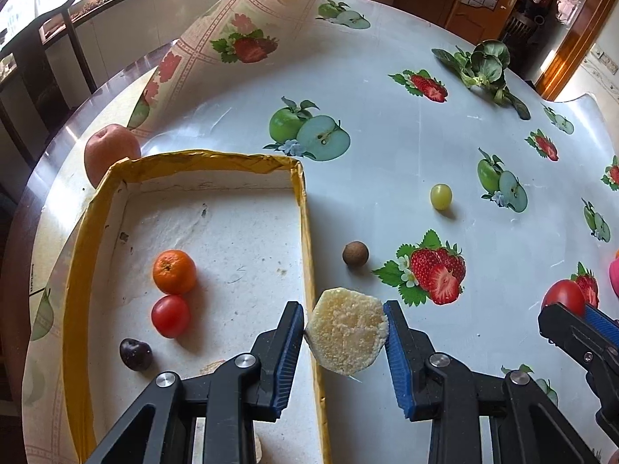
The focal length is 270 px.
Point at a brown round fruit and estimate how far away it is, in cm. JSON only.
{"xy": [355, 253], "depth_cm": 21.4}
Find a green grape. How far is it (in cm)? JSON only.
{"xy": [440, 195], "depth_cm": 26.3}
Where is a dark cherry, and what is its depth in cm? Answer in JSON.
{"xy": [136, 354], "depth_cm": 14.0}
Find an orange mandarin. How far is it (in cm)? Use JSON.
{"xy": [174, 271], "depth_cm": 16.9}
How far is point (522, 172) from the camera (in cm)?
32.8
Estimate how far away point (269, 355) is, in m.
0.082
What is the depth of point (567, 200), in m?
0.330
